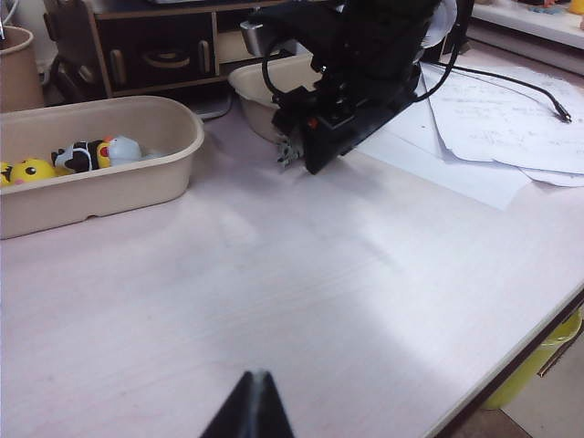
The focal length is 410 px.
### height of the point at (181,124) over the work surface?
1.5 in

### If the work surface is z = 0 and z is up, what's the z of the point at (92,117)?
1.5 in

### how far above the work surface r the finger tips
4.5 in

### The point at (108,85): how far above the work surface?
2.1 in

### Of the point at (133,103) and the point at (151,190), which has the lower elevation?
the point at (151,190)

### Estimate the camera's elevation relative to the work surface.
8.0 in

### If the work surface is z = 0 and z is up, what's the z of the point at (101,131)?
1.1 in

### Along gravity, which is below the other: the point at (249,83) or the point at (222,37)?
the point at (249,83)

